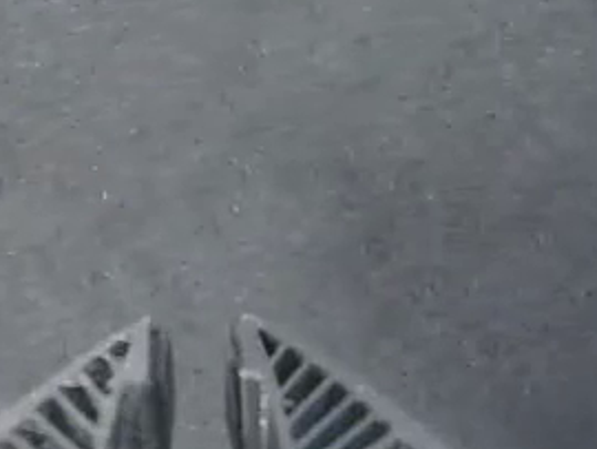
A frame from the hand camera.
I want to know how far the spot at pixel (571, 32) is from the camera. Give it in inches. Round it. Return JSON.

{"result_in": 7}

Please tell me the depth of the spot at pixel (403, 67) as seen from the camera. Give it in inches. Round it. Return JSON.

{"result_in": 7}

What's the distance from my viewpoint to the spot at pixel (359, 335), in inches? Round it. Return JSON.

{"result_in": 7}

